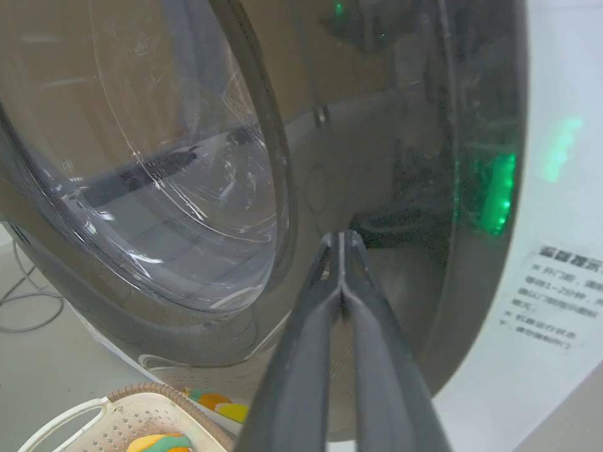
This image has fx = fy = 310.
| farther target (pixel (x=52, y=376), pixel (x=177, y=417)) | Pixel (x=52, y=376). |
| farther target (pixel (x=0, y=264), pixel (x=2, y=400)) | Pixel (x=0, y=264). |
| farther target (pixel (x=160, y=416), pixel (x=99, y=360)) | Pixel (x=99, y=360). |
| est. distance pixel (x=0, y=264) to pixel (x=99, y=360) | 47 cm. |
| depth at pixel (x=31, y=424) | 52 cm. |
